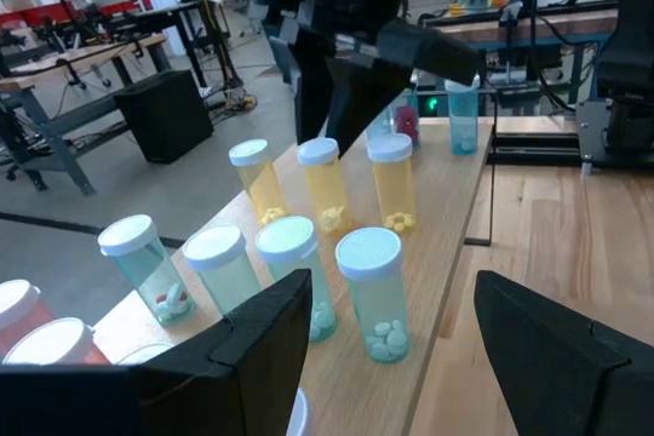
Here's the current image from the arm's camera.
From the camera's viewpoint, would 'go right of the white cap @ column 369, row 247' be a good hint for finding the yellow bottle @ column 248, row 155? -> No.
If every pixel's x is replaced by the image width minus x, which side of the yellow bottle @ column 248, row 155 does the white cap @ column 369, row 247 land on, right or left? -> Left.
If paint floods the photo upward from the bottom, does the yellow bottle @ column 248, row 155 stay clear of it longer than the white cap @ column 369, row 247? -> Yes.
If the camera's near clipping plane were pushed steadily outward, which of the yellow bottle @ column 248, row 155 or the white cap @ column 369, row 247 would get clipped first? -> The white cap.
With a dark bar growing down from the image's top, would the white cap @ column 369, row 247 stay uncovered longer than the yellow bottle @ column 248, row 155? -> Yes.
